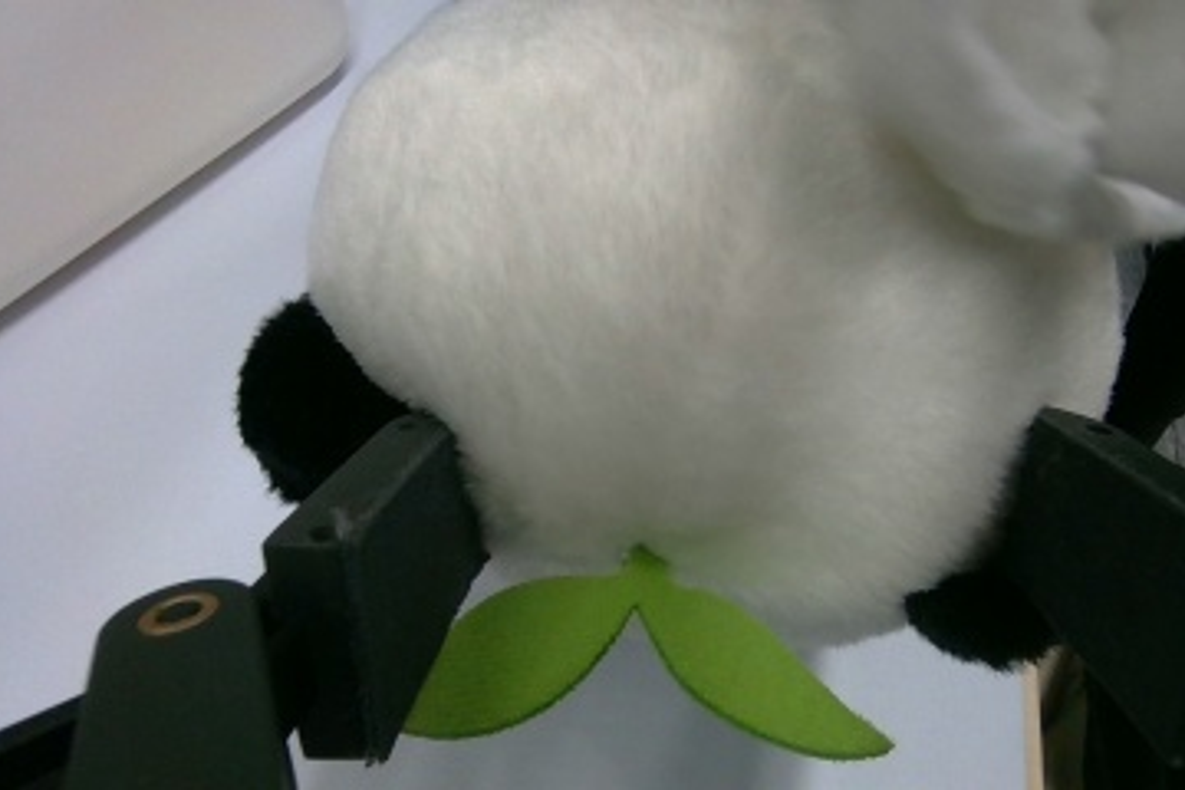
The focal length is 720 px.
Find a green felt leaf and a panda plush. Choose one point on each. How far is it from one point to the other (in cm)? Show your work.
Green felt leaf: at (732, 666), depth ≈ 8.3 cm
Panda plush: at (659, 271), depth ≈ 9.1 cm
Offset in the image plane ≈ 4.8 cm
Depth offset = 9.1 - 8.3 = 0.8 cm
Total distance = √(offset in the image plane² + depth offset²) = √(4.8² + 0.8²) = 4.9 cm
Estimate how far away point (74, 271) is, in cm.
25.0
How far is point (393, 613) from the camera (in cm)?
7.2
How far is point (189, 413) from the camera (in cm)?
22.5
